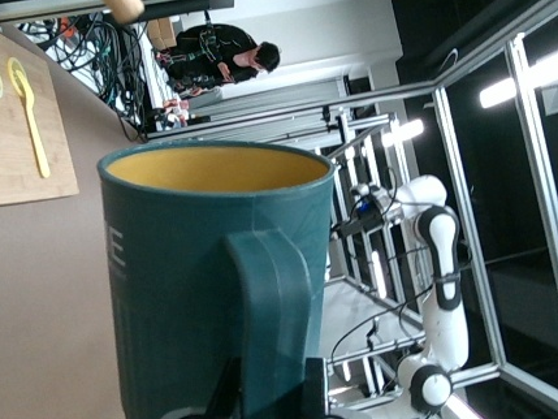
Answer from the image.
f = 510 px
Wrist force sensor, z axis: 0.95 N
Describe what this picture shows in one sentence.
A large teal mug with a yellow inside fills the foreground, with a white robot arm, a metal frame, tangled cables and a person in black behind it, and a yellow spoon off to the left.
I'd like the distance from the camera to the spot at pixel (55,224). A rough figure will do.
Approx. 82 centimetres.
closest to cam between the spot at pixel (116,119) and the cup located at (199,283)?
The cup located at (199,283).
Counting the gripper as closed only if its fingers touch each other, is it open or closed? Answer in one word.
Open
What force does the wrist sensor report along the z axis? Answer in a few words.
0.95 N
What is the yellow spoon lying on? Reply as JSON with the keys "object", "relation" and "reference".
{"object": "yellow spoon", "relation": "on", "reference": "wooden board"}
